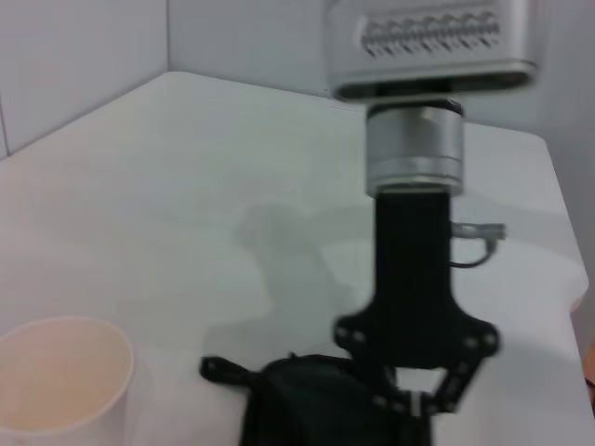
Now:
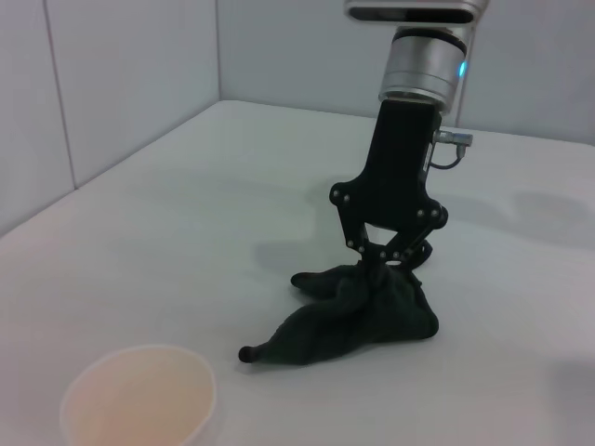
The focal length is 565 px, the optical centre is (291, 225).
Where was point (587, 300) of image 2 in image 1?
[516, 283]
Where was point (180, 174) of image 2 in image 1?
[122, 144]
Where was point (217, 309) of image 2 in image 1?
[150, 284]
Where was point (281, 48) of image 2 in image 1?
[233, 21]
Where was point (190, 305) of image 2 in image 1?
[122, 278]
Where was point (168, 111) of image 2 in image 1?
[112, 78]
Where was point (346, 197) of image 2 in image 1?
moved
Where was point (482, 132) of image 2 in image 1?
hidden
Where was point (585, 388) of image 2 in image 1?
[507, 367]
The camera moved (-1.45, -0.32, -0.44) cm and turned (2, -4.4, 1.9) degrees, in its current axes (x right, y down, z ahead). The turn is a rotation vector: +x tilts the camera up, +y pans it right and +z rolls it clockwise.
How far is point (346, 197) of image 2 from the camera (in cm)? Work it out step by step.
Match in image 1: it moved, so can't triangulate
Depth by eye ≈ 41.6 cm
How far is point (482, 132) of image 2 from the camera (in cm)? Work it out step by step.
Match in image 1: hidden, so can't triangulate
Depth by eye ≈ 86.4 cm
